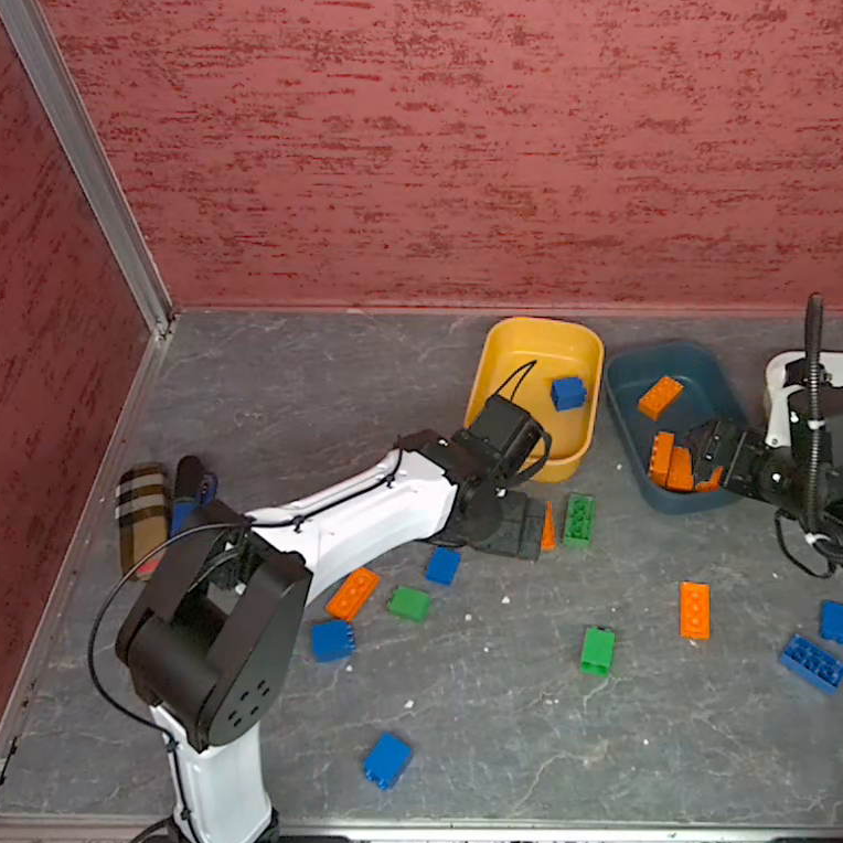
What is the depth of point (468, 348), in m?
1.199
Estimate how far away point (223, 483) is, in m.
1.044
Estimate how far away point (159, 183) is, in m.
1.096
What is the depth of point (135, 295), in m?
1.213
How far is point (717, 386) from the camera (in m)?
1.095
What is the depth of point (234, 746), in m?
0.563
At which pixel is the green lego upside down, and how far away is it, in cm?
(582, 509), 100.3 cm
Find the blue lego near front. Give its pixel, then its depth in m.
(387, 756), 0.833 m
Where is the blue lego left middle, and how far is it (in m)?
(332, 640), 0.889 m
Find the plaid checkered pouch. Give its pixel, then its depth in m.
(142, 497), 0.991 m
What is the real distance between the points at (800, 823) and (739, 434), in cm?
39.5
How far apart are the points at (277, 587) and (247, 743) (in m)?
0.180
